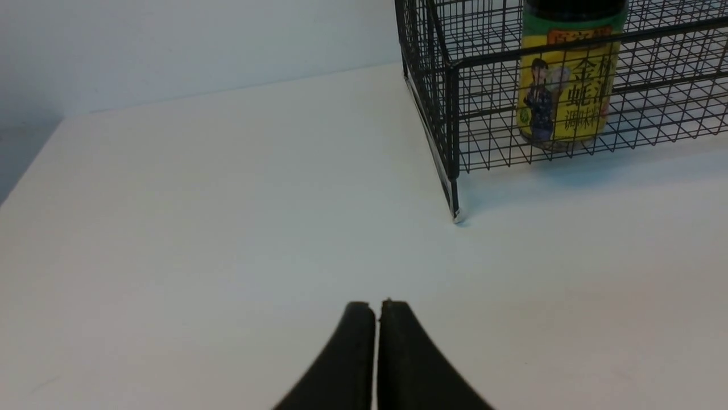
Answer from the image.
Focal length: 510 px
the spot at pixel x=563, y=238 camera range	34.1 centimetres
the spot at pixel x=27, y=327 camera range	34.0 centimetres
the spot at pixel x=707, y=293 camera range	29.2 centimetres
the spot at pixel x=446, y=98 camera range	30.3 centimetres
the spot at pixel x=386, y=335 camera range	9.8 centimetres
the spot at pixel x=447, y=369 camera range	8.6 centimetres
